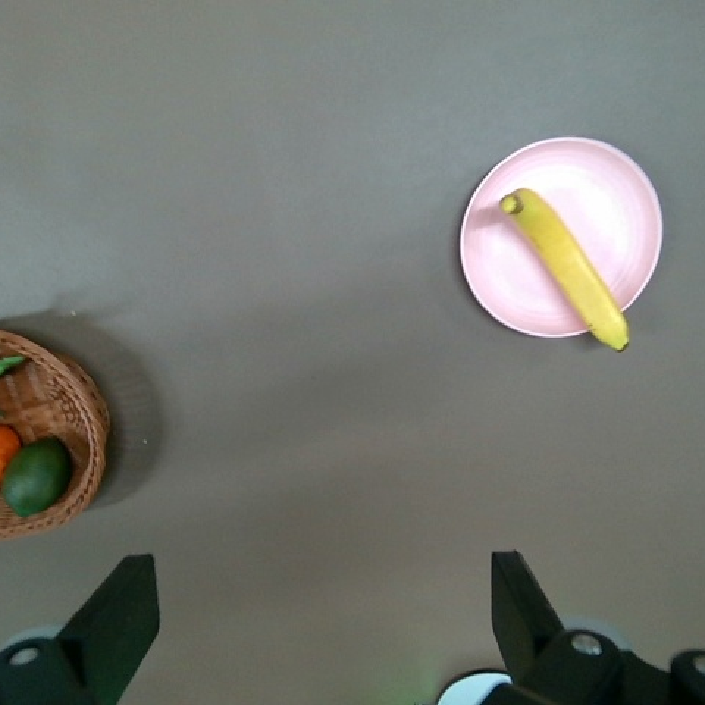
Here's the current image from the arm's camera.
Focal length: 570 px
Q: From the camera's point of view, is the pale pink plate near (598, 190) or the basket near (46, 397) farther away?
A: The basket.
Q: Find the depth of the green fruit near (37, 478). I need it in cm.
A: 62.1 cm.
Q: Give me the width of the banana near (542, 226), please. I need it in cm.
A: 3.5 cm.
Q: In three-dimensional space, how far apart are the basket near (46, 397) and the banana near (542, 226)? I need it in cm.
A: 57.7 cm.
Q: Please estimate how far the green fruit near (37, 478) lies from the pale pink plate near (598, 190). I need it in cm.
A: 66.5 cm.
